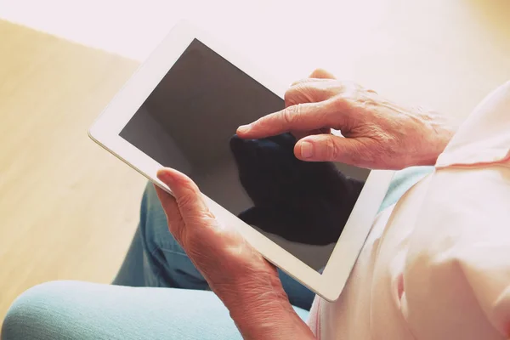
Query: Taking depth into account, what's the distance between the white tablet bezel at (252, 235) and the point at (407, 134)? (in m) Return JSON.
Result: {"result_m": 0.149}
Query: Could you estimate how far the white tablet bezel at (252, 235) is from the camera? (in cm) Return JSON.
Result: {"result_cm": 54.8}
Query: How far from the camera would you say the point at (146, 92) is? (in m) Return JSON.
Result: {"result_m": 0.566}
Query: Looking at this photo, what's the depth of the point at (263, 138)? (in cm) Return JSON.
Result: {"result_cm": 58.3}
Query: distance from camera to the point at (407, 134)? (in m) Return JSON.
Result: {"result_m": 0.554}
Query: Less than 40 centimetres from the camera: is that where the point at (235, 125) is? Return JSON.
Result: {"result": false}
